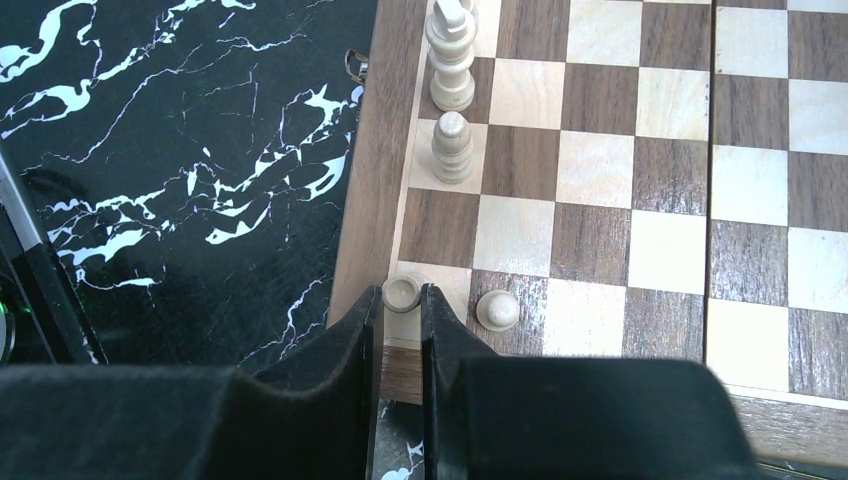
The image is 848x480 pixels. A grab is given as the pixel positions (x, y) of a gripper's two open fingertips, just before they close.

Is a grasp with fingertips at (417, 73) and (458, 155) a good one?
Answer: No

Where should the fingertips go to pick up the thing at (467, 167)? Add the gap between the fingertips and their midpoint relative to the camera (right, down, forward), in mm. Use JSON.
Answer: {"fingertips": [[388, 132], [521, 192]], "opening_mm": 57, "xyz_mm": [11, -32, 167]}

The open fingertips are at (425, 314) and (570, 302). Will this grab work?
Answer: Yes

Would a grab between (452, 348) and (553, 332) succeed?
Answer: No

